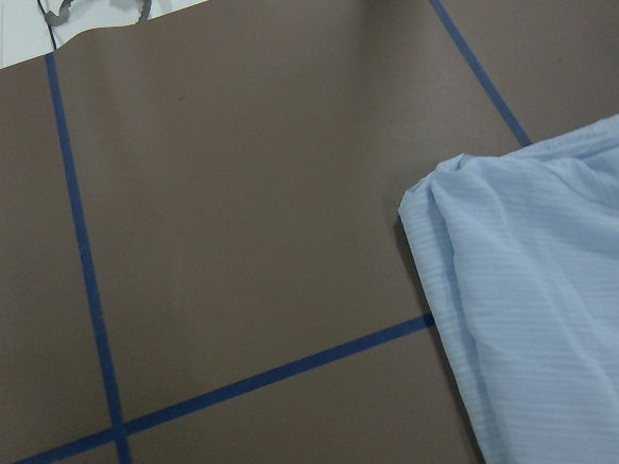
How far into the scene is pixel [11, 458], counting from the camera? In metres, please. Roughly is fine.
Approximately 0.37 m
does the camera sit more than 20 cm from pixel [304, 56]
Yes
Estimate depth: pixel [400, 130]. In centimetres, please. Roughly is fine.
Approximately 45 cm
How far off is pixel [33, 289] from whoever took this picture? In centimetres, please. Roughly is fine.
Approximately 42 cm
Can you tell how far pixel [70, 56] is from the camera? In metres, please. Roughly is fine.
Approximately 0.51 m
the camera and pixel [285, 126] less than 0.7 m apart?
Yes
